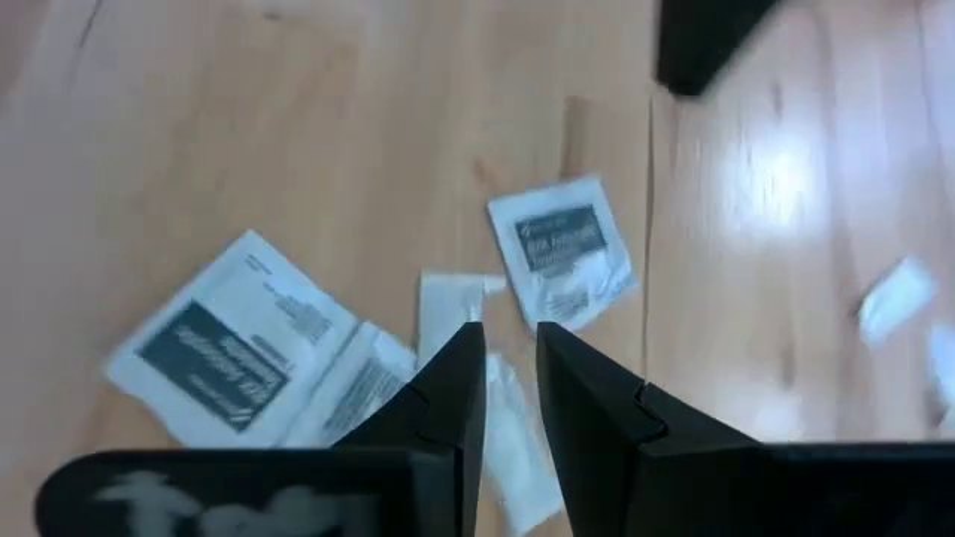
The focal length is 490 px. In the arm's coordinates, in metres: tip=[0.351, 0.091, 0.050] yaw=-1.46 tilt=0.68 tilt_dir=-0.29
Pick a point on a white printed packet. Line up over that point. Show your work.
White printed packet: pixel (373, 370)
Going straight down, the gripper lands at: (454, 364)
Error right in the image ≈ -0.027 m
Error up in the image ≈ -0.003 m
Image right, in the arm's axes = (cos(yaw), sin(yaw)) = (cos(-1.46), sin(-1.46)) = (0.111, -0.994)
Image up, in the arm's axes = (-sin(yaw), cos(yaw)) = (0.994, 0.111)
Move = error right · image right + error up · image up = -0.027 · (0.111, -0.994) + (-0.003) · (0.994, 0.111) = (-0.006, 0.027) m
Goal = tip + move = (0.351, 0.091) + (-0.006, 0.027) = (0.345, 0.118) m
Length of the move = √((-0.006)² + 0.027²) = 0.028 m
Lined up before the move (within 0.02 m)? 0.028 ≥ 0.02, so no
